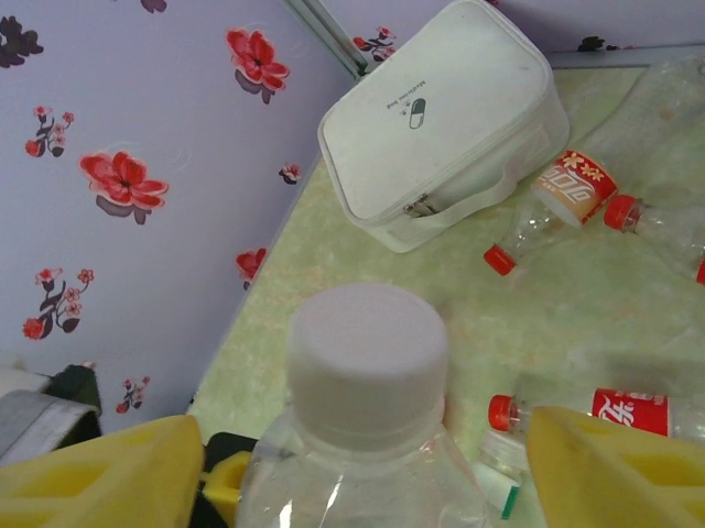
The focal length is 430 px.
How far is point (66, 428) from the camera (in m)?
0.117
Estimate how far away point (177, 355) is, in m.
0.729
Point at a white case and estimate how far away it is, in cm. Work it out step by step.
Position in the image: (438, 132)
Edge pixels: (347, 213), (536, 50)
Size in the image = √((536 - 347)² + (213 - 50)²) = 250 px
Physical size ≈ 25.2 cm
Distance from the camera = focal length · physical size / size in the image = 430 · 25.2 / 250 = 43.3 cm
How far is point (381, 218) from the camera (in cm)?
46.3
